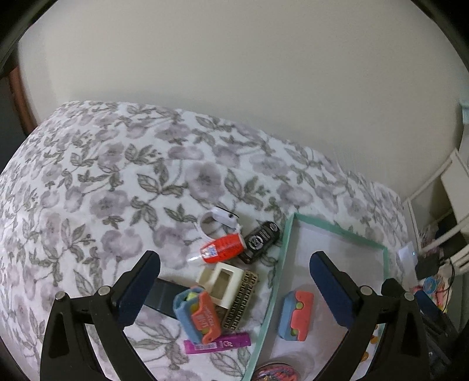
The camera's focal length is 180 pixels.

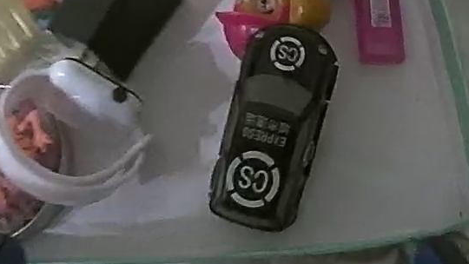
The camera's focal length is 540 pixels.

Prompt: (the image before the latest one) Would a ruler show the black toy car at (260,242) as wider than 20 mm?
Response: Yes

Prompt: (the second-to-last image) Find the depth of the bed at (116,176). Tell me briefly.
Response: Close to 268 mm.

